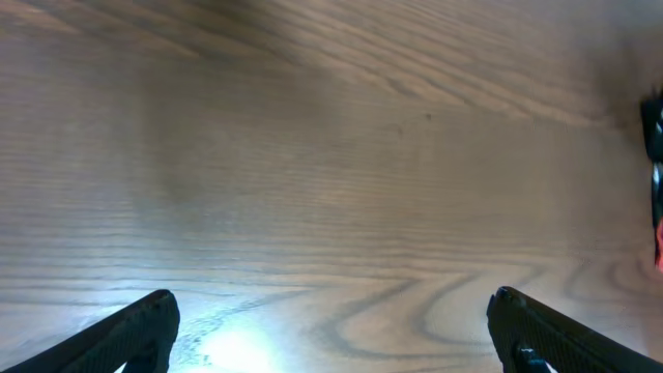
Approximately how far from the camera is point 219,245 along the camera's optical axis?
253 mm

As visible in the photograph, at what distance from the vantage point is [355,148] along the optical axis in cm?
30.2

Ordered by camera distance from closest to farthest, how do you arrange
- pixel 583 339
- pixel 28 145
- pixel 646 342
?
pixel 583 339
pixel 28 145
pixel 646 342

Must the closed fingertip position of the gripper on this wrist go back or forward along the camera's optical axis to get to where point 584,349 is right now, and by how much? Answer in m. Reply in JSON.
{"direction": "back", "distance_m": 0.034}

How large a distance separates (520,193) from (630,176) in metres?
0.239

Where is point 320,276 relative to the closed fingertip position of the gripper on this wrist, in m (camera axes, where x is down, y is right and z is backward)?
(0.042, -0.010, -0.191)

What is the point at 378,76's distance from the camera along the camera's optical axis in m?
0.313

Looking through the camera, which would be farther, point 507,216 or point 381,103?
point 507,216

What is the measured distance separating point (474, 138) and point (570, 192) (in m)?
0.177

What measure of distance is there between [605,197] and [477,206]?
0.802 feet

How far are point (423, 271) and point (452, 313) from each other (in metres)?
0.059

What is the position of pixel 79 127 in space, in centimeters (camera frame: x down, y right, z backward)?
(-3.9, -16.7, -21.8)

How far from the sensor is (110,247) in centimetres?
22.5

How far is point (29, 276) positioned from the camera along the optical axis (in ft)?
0.677

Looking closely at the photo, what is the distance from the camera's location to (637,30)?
1.645ft

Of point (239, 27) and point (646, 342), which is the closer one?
point (239, 27)

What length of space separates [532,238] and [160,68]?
0.421 metres

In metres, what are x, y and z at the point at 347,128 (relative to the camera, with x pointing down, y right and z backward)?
(-0.051, 0.012, -0.299)

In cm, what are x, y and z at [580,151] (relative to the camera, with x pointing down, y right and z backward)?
(-4.7, 32.6, -44.0)

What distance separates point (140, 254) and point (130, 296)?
0.096 ft

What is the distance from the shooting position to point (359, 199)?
30.3 cm

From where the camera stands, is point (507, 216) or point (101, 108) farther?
point (507, 216)

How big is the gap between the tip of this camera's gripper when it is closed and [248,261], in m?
0.181

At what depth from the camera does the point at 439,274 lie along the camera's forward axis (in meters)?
0.340

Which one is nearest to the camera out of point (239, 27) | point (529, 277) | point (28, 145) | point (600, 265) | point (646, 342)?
point (28, 145)

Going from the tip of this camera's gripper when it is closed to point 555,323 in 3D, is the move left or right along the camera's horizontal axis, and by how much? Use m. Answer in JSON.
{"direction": "right", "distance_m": 0.048}

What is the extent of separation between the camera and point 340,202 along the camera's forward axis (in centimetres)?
29.5
